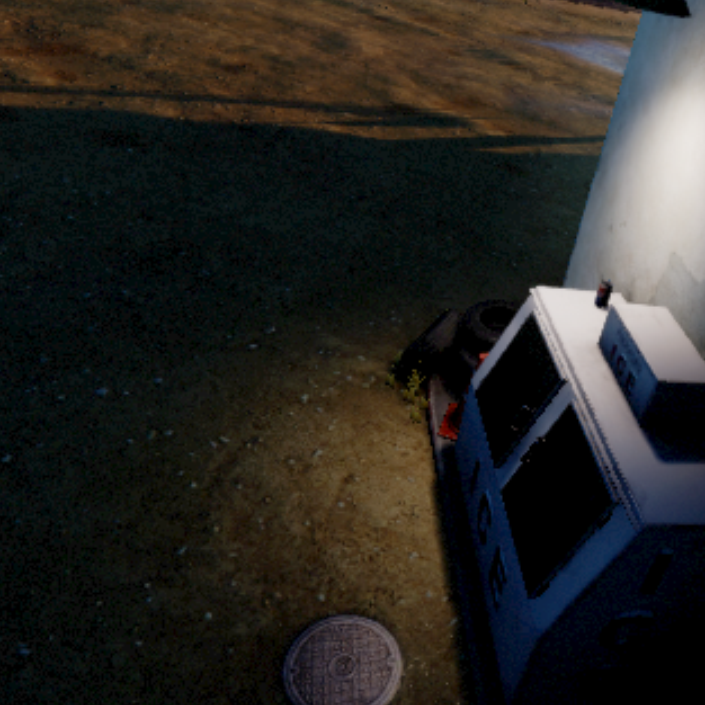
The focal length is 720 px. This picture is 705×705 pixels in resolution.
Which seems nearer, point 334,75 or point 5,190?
point 5,190

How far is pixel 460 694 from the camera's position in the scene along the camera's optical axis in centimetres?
402

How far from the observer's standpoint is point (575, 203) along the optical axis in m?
10.2

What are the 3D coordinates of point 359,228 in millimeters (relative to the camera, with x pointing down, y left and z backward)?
(-1503, -123, -8838)

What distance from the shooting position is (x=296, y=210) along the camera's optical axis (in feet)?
29.9

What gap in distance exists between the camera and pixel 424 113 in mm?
12783

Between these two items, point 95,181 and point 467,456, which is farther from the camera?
point 95,181

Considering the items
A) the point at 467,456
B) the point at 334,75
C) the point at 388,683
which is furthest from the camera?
the point at 334,75

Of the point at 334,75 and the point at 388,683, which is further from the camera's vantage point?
the point at 334,75

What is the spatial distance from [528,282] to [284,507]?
14.0ft

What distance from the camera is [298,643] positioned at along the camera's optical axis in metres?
4.32

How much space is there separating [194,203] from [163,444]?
13.6ft

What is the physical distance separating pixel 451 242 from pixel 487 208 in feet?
4.29

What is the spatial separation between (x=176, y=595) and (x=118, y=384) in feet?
7.16

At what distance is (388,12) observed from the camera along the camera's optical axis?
19.4 meters

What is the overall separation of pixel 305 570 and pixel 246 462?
1037 millimetres

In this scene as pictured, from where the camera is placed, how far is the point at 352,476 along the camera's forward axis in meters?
5.33

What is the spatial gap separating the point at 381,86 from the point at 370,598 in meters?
11.4

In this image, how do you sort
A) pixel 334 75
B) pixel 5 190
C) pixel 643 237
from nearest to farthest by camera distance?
1. pixel 643 237
2. pixel 5 190
3. pixel 334 75

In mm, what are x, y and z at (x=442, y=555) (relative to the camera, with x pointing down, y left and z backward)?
(1332, -613, -4773)

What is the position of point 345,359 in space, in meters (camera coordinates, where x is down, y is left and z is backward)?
(0.06, 0.02, -6.52)

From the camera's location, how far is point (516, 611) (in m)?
3.74

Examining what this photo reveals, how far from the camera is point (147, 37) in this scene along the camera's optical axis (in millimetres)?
14470
